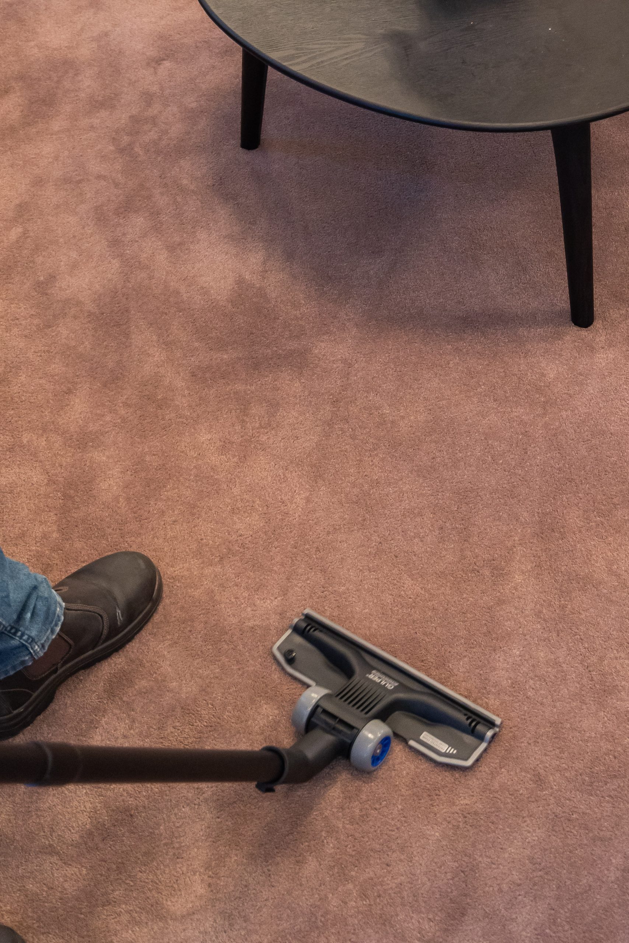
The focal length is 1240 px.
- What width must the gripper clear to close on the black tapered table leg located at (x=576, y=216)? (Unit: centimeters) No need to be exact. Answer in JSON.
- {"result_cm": 4}
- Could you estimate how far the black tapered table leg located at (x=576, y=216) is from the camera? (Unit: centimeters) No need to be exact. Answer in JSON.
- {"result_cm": 171}
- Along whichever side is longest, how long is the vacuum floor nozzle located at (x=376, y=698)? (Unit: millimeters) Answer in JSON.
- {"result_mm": 277}
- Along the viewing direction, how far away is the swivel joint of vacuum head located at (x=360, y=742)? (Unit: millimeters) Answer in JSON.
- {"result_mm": 1397}
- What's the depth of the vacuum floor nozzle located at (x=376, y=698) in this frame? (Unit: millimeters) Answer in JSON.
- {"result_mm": 1460}
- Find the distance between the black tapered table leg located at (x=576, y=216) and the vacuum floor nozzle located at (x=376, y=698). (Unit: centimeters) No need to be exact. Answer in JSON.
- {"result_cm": 73}
